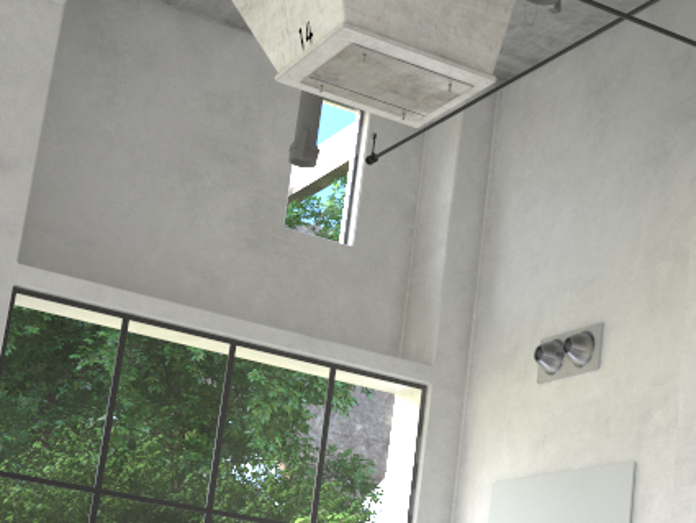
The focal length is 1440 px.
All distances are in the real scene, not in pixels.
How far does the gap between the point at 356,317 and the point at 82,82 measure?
387cm

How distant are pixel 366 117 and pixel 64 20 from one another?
11.8 ft

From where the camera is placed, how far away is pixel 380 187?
655 inches

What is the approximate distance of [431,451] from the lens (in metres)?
15.3

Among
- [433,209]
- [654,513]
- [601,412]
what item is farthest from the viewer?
[433,209]

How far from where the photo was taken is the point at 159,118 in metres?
15.6

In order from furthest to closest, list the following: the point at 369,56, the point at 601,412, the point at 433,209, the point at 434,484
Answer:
the point at 433,209, the point at 434,484, the point at 601,412, the point at 369,56

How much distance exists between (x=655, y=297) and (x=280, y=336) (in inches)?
155

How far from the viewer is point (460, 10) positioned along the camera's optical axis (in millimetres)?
10159

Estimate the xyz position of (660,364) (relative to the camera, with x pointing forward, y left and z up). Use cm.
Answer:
(1269, -279, -92)

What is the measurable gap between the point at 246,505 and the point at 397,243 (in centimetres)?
1801

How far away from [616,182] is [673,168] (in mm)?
881

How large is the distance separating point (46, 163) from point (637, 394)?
6.41 m

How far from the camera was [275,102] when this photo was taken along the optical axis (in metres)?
16.3

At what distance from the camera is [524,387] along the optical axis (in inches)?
575

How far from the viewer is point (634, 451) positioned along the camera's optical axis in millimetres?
12702

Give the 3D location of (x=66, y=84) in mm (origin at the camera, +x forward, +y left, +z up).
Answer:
(15175, 2901, 1808)

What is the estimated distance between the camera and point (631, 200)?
13.8 metres

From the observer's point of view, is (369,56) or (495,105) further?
(495,105)

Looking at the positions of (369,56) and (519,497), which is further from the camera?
(519,497)

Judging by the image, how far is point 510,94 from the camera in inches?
648

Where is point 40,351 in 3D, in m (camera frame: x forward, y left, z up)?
(32.31, 6.86, -2.03)

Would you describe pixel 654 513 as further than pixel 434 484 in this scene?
No
